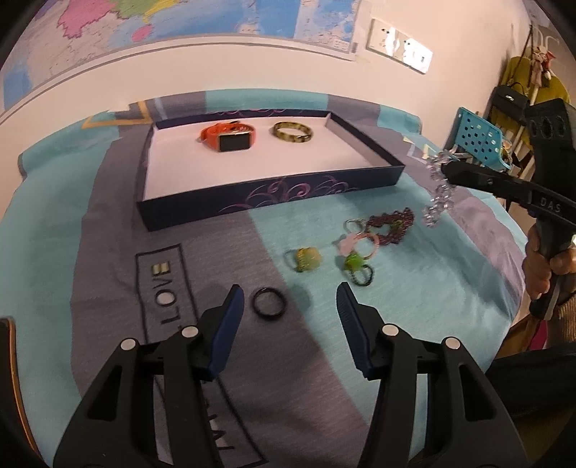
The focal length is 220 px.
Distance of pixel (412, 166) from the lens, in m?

Roughly 0.328 metres.

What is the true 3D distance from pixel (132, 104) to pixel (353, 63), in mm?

~460 millimetres

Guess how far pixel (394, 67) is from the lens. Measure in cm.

About 40.9 centimetres from the camera.

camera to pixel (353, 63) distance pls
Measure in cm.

Maybe 37.8 centimetres.

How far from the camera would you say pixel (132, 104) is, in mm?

Roughly 261 millimetres.

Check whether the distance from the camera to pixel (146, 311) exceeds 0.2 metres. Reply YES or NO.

NO.

